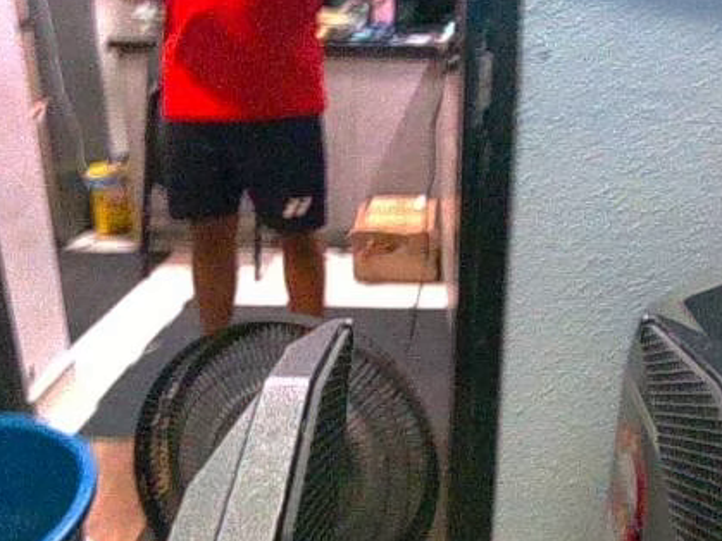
Q1. Which lies at a shorter distance from the camera: the surface at 164,385 or the surface at 242,472?
A1. the surface at 242,472

Q2. Order the surface at 600,340 and the surface at 400,485 by distance to the camera: which is closest?
A2. the surface at 600,340

Q3. The surface at 700,457 is how far from the camera (mm)?
A3. 86 mm

Q4. which one is more distant the surface at 335,412 or the surface at 662,19
A4. the surface at 662,19

Q5. how far away is the surface at 400,485 from the surface at 335,412
In mm, please.
A5. 691 mm

